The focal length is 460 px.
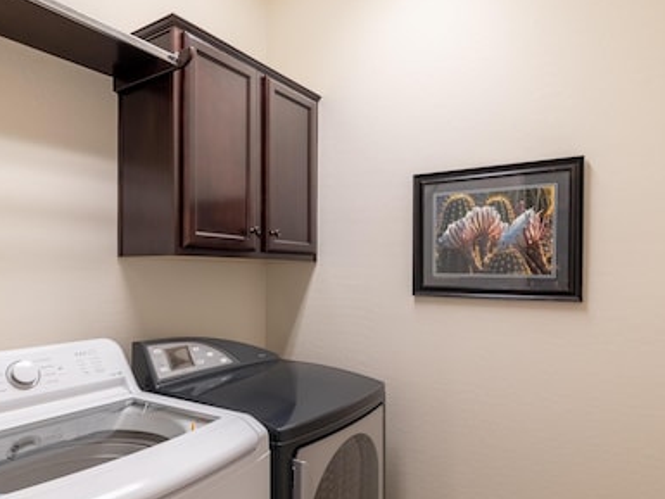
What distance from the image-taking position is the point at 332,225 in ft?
7.18

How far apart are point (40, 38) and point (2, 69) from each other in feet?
0.51

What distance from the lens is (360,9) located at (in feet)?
7.12

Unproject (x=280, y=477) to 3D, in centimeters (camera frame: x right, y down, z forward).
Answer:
(-15, 63, 121)

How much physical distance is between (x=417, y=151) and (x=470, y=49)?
1.40 feet

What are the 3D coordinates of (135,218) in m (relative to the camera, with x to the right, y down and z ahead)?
(-0.74, -0.11, 1.65)

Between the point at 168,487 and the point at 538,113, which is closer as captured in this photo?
the point at 168,487

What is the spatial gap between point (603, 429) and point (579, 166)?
35.8 inches

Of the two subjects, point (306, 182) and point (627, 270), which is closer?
point (627, 270)

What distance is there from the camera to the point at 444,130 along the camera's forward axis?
1945 millimetres

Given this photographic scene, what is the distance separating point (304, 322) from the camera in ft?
7.36

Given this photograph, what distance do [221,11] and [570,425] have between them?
7.50ft

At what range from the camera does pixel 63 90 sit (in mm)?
1550

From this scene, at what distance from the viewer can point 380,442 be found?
67.7 inches

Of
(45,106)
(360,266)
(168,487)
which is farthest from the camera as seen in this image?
(360,266)

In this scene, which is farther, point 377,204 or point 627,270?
point 377,204

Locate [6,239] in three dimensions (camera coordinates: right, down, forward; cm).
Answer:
(-104, -3, 137)

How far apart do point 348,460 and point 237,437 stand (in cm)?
56

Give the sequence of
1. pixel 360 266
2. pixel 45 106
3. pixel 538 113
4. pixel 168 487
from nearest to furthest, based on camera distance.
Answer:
pixel 168 487
pixel 45 106
pixel 538 113
pixel 360 266

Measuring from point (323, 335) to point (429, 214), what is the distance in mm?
745

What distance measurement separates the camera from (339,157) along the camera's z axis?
219cm

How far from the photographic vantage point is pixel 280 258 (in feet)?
6.46

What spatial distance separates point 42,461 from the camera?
1021mm
